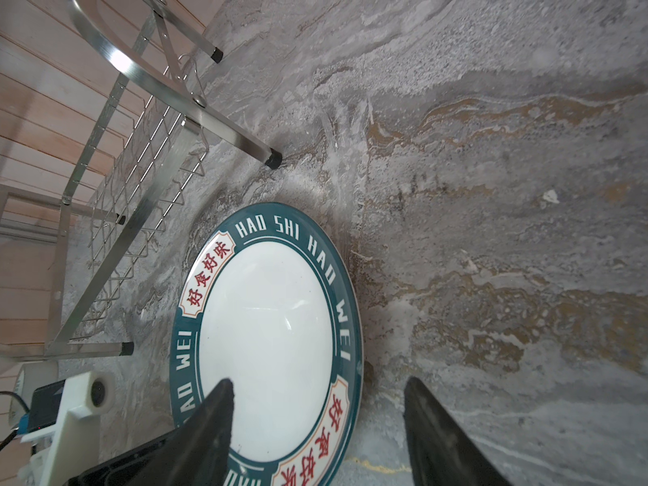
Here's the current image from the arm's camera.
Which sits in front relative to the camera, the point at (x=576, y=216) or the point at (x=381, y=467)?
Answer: the point at (x=576, y=216)
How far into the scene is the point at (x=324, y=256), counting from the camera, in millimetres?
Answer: around 173 millimetres
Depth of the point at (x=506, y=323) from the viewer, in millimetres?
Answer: around 130 millimetres
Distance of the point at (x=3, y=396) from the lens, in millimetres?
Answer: around 586 millimetres
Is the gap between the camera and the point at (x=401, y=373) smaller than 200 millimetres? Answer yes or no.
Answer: yes
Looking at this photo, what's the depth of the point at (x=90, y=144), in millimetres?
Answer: around 383 millimetres
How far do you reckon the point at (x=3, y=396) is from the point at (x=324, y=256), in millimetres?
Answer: around 880 millimetres
